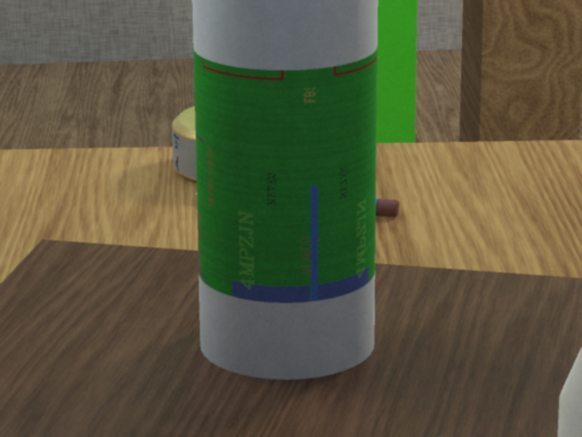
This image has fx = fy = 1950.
For this image, is the camera closer to the surface at (185,398) or not, when compared with the surface at (35,243)? Reply YES or NO. -> YES
How far is the surface at (301,372) from where the picture was taken? [centimetres] Digits only. -> 94.6
At what distance from the camera does the surface at (210,248) appear? [centimetres] Digits only. -> 94.5
checking depth order, the surface at (191,237) or the surface at (336,368) nearer the camera? -> surface at (336,368)
